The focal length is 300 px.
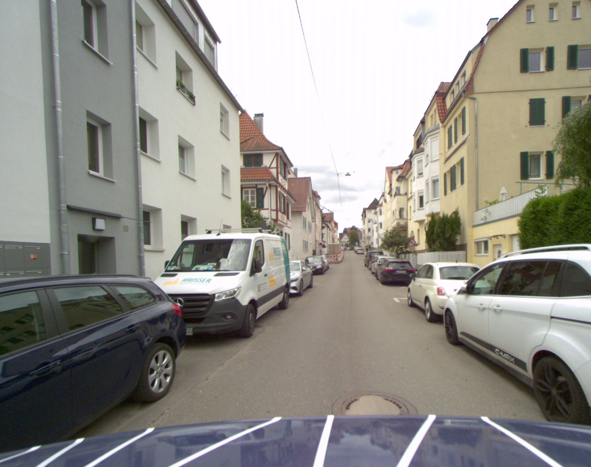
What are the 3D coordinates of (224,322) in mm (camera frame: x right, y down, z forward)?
(-1225, 1608, 5424)

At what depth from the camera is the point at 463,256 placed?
17.8 metres

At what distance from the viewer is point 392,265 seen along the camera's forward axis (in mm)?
15069

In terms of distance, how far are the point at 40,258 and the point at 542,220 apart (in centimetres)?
1364

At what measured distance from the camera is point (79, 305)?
9.93 feet

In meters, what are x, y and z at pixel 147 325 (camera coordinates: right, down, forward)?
(-1.69, 1.08, 3.65)

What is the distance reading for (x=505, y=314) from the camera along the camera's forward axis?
10.5 feet

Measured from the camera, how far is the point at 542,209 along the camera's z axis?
9.54 metres

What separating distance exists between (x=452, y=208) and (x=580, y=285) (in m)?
20.6

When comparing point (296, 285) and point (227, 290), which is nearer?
point (227, 290)

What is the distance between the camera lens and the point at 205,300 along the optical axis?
5441 mm

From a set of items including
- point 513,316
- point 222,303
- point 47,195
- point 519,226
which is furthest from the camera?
point 519,226

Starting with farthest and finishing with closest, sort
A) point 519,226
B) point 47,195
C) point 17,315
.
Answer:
point 519,226, point 47,195, point 17,315

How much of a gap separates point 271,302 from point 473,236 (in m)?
15.4

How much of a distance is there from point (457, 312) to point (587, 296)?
2.54m

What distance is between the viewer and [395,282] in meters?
14.8

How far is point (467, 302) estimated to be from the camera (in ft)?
13.6

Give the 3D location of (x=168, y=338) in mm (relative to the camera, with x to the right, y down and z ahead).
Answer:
(-1562, 1323, 3855)

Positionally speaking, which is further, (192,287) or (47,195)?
(47,195)

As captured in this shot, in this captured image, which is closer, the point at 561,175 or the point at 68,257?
the point at 68,257

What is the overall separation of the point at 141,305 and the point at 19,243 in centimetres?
361

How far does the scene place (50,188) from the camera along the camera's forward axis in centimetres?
652

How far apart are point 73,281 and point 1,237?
146cm
